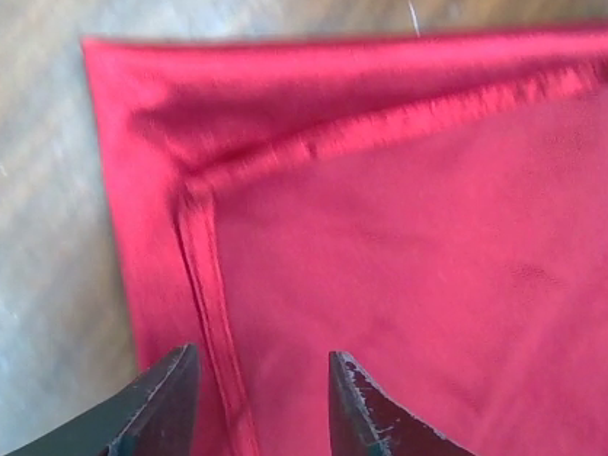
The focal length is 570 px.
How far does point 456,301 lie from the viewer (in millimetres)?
200

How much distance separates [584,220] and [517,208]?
0.030 m

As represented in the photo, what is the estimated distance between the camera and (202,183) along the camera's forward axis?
0.172 meters

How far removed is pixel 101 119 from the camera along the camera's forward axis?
0.535 feet

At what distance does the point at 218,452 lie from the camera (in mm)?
175

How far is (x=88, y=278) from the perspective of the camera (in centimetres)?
16.4

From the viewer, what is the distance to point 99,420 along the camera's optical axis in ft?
0.301

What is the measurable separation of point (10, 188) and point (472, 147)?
0.148 meters

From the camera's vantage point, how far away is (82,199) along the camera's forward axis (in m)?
0.164

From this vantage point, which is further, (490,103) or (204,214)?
(490,103)

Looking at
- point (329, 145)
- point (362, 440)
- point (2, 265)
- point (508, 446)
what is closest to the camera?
point (362, 440)

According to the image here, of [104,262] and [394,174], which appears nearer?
[104,262]

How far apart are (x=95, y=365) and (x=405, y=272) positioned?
0.342 feet

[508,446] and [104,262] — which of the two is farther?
[508,446]

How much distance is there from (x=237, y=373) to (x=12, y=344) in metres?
0.067

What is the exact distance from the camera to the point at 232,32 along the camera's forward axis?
17.6cm

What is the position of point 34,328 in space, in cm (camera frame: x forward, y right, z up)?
(16.0, -7.8, -2.9)

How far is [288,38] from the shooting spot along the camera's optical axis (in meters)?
0.181

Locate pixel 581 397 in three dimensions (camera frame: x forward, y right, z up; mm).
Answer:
(218, 108, -66)

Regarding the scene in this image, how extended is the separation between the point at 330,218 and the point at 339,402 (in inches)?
3.33

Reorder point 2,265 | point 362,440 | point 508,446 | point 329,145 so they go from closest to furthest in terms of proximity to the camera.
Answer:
point 362,440
point 2,265
point 329,145
point 508,446

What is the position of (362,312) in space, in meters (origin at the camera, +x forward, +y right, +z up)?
(0.190, 0.020, -0.029)

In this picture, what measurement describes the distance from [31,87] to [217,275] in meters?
0.075
